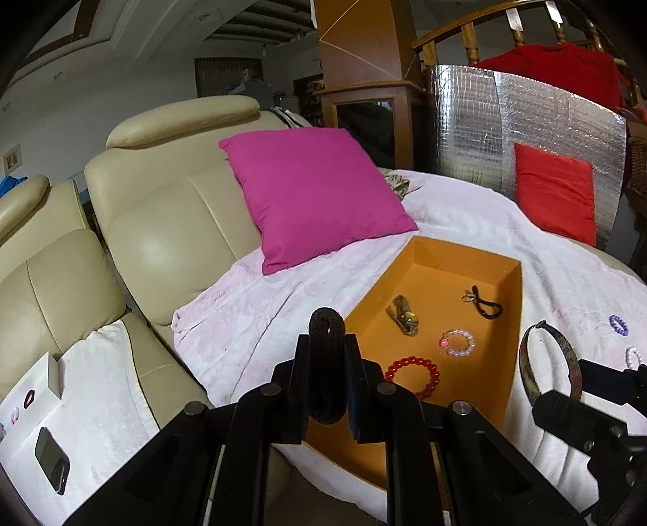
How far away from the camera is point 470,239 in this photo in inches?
21.03

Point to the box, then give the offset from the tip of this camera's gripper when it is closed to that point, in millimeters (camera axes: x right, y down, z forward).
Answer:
(512, 344), offset (221, 43, 91)

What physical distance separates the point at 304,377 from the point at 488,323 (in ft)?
1.05

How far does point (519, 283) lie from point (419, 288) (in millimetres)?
166

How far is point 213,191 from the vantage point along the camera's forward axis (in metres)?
0.51

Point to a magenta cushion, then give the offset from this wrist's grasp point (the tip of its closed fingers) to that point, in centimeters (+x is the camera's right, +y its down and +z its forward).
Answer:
[320,194], offset (-0.7, -20.8, 36.9)

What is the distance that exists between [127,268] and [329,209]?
17.86 inches

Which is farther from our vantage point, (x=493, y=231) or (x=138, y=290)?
(x=493, y=231)

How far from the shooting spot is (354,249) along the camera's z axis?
1.709ft

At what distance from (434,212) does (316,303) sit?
18.59 inches

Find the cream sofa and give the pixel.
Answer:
(162, 211)

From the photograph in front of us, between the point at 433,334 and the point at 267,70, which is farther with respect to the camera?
the point at 267,70

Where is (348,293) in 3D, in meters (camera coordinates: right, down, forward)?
(0.042, 0.026, 0.407)

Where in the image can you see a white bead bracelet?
(633,356)

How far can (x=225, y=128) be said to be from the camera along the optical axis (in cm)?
62.9

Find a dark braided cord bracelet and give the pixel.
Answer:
(326,364)

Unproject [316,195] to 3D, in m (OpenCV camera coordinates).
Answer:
(-0.014, -0.172, 0.498)

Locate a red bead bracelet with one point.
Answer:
(413, 376)

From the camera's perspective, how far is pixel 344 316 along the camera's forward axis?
36.1 cm

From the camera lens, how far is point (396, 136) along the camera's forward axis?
0.87 m

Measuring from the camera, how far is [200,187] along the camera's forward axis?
1.622 ft

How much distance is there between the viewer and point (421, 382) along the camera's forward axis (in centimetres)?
25.0

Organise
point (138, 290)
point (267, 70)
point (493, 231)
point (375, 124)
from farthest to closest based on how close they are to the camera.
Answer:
point (267, 70), point (375, 124), point (493, 231), point (138, 290)
